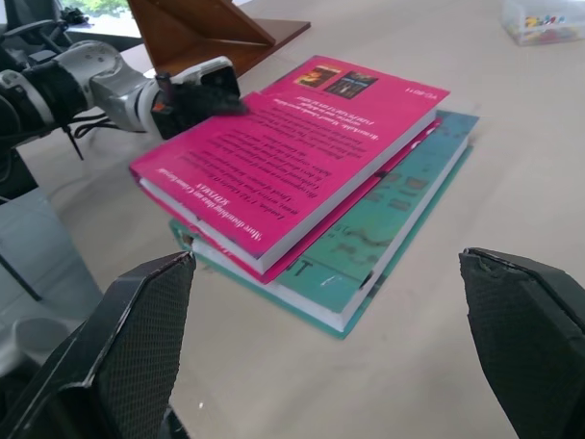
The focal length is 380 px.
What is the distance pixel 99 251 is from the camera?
0.351m

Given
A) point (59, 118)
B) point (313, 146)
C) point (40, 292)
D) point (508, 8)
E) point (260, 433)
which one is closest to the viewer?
point (260, 433)

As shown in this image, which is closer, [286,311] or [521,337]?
[521,337]

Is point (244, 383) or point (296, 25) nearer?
point (244, 383)

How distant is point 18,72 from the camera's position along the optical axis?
378 mm

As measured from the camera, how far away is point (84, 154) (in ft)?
1.586

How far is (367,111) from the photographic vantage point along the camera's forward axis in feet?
1.075

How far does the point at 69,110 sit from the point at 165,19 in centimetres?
29.6

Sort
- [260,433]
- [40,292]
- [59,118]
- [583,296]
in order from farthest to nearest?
[40,292] → [59,118] → [260,433] → [583,296]

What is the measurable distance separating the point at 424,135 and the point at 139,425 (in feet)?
1.079

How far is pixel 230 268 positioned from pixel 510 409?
9.14 inches

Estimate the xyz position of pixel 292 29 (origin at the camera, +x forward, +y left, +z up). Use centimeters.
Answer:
(63.8, -0.1, 32.1)

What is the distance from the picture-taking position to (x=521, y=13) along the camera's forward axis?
49.4cm

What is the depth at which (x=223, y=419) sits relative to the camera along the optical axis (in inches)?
8.79

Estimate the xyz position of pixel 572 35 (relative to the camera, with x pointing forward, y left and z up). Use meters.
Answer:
(0.465, -0.346, 0.228)

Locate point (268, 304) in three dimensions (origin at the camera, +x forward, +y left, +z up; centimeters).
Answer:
(27.1, 1.7, -6.1)

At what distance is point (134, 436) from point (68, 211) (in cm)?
40.4

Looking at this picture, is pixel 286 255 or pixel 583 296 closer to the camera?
pixel 583 296

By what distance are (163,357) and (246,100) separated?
333 mm

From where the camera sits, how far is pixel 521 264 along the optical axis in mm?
80

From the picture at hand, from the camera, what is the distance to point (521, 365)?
7.2 cm

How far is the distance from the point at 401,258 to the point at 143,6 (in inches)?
21.49

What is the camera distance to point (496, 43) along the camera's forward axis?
500 millimetres
